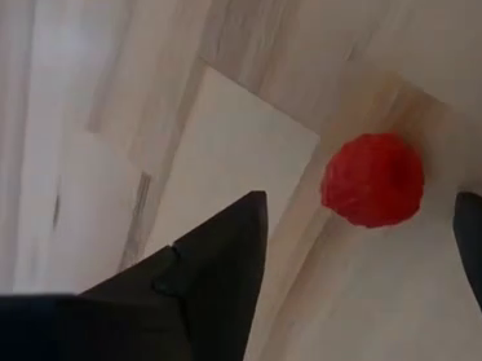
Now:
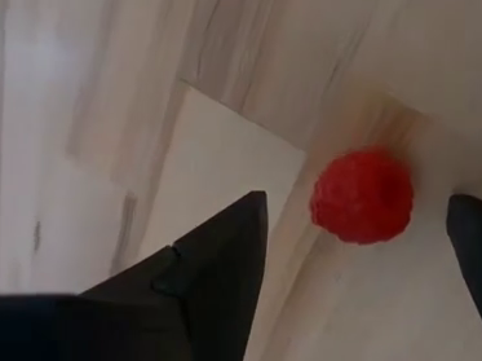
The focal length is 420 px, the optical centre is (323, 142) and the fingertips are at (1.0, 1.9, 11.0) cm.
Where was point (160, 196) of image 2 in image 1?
[174, 177]
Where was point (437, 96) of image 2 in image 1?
[453, 82]
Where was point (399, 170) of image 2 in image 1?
[411, 155]
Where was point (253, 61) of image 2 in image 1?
[272, 43]
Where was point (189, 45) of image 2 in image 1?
[210, 26]
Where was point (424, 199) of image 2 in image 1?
[435, 185]
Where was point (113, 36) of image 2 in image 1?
[136, 17]
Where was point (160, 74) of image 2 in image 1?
[181, 53]
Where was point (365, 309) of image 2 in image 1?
[369, 294]
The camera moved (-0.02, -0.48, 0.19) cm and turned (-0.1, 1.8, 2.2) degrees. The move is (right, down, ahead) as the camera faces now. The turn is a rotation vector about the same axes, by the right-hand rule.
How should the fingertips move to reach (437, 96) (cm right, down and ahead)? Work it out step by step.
Match in image 1: (453, 82)
Lens distortion: small
Corrected for the turn = (453, 82) rotated by (0.1, -1.8, -2.2) degrees = (436, 77)
Parallax in y = 77 - 96 = -19 px
Pixels from centre = 77 - 142 = -65 px
Depth = (focal length * move down - pixels from centre * move ahead) / parallax = (420 * (-0.48) - (-65) * 0.19) / (-19) = (-201.6 - (-12.35)) / (-19) = -189.25 / (-19) = 10.0 cm
Right of the camera = (x - centre x) * depth / focal length = (437 - 323) * 10.0 / 420 = 2.7 cm
Down from the camera = (y - centre y) * depth / focal length = (96 - 142) * 10.0 / 420 = -1.1 cm
Offset = (right, down, depth) - fingertips = (2.7, -1.1, 10.0) - (1.0, 1.9, 11.0) = (1.7, -3.0, -1.0) cm
Between the fingers? no
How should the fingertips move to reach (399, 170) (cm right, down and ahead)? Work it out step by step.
Match in image 1: (411, 155)
Lens distortion: small
Corrected for the turn = (411, 155) rotated by (0.1, -1.8, -2.2) degrees = (398, 151)
Parallax in y = 151 - 170 = -19 px
Pixels from centre = 151 - 142 = 9 px
Depth = (focal length * move down - pixels from centre * move ahead) / parallax = (420 * (-0.48) - 9 * 0.19) / (-19) = (-201.6 - 1.71) / (-19) = -203.31 / (-19) = 10.7 cm
Right of the camera = (x - centre x) * depth / focal length = (399 - 323) * 10.7 / 420 = 1.9 cm
Down from the camera = (y - centre y) * depth / focal length = (170 - 142) * 10.7 / 420 = 0.7 cm
Offset = (right, down, depth) - fingertips = (1.9, 0.7, 10.7) - (1.0, 1.9, 11.0) = (0.9, -1.2, -0.3) cm
Between the fingers? maybe
